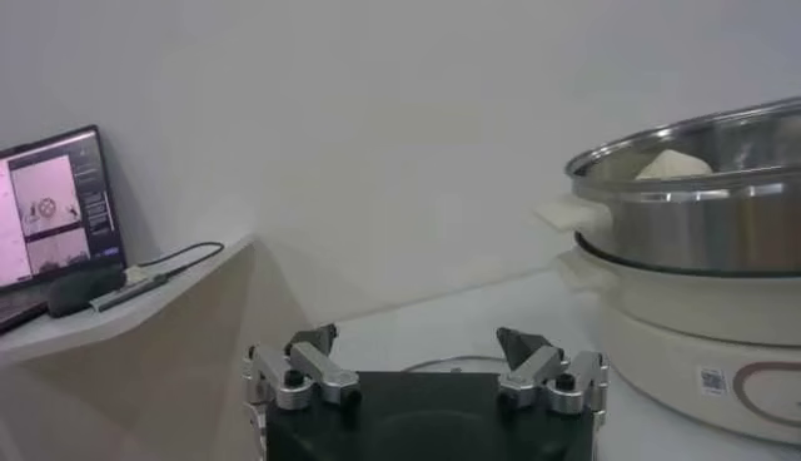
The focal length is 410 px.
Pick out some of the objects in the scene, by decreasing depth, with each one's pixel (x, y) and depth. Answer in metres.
- laptop: [58, 217], 0.693 m
- black computer mouse: [71, 293], 0.483 m
- white electric steamer pot: [696, 281], 0.292 m

